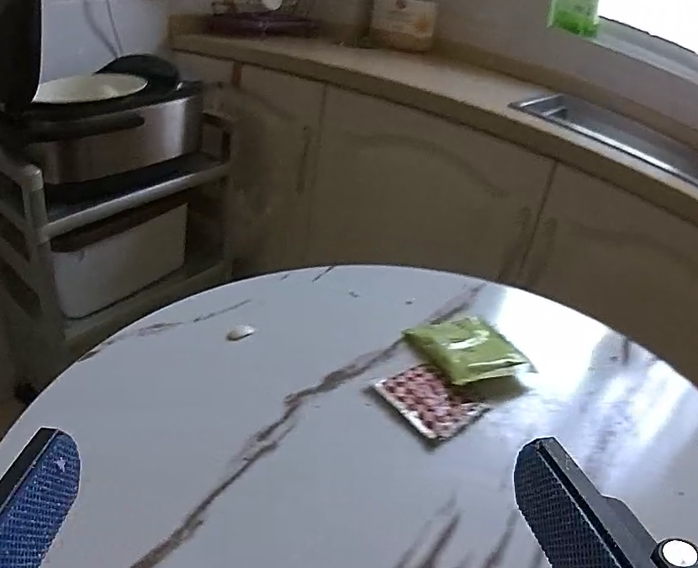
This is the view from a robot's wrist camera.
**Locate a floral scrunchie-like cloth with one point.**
I don't see the floral scrunchie-like cloth anywhere in the frame.

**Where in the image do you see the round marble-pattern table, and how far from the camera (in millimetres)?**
<208, 544>, 284 mm

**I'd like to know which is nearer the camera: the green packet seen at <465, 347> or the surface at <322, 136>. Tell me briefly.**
The green packet seen at <465, 347>, it seems.

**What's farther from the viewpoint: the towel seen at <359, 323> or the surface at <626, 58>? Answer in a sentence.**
I can't find the towel in this picture.

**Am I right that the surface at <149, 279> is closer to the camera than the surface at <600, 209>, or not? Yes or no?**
No

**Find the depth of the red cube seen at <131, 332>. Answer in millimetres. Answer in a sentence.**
No red cube in view, so I can't say.

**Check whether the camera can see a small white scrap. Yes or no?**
Yes

